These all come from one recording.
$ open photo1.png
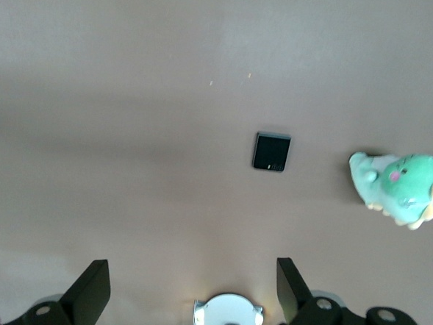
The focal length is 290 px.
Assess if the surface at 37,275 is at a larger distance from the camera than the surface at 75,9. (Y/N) Y.
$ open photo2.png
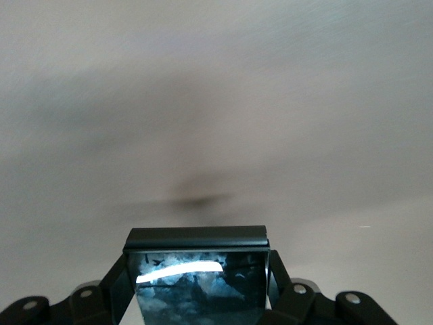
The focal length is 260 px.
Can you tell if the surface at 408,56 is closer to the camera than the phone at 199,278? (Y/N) N.
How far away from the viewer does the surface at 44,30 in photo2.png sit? 5.9 in.
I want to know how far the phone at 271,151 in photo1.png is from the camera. 25.1 in.
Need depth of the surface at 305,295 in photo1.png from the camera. 4.5 in.
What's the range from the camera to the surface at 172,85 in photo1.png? 23.5 in.
